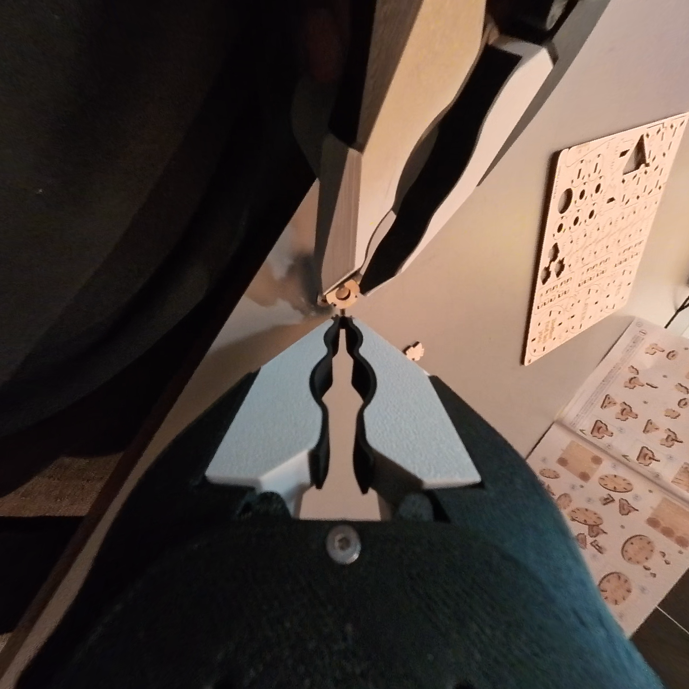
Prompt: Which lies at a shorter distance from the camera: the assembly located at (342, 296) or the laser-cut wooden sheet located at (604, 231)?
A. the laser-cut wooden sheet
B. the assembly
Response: B.

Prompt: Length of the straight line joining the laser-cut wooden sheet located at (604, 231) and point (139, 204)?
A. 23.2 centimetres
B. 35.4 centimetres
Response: B.

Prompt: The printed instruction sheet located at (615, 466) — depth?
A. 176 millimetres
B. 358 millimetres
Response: B.

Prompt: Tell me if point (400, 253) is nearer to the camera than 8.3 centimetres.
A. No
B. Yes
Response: A.

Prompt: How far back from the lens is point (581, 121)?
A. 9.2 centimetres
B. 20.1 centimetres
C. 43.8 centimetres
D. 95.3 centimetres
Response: B.

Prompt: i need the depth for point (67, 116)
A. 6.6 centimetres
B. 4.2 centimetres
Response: A.

